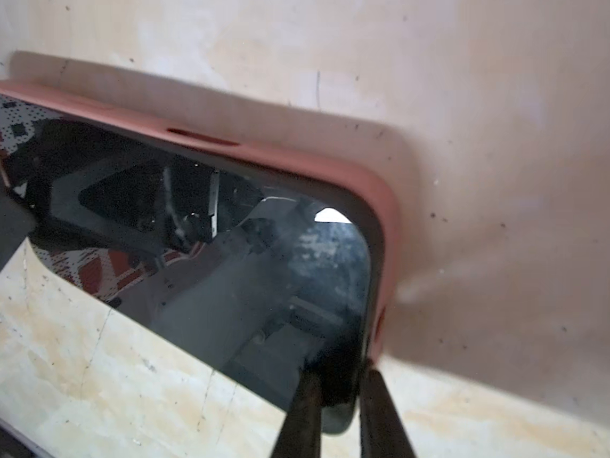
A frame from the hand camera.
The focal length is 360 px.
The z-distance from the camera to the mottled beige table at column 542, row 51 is 6 cm.
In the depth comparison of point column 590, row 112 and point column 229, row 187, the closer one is point column 590, row 112.
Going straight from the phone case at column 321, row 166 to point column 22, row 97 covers 10 cm.
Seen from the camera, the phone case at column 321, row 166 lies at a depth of 8 cm.
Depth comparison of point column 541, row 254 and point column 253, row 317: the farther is point column 253, row 317.
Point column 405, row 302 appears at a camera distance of 9 cm.
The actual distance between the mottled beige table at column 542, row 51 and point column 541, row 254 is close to 4 cm.
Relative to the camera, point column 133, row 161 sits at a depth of 10 cm.
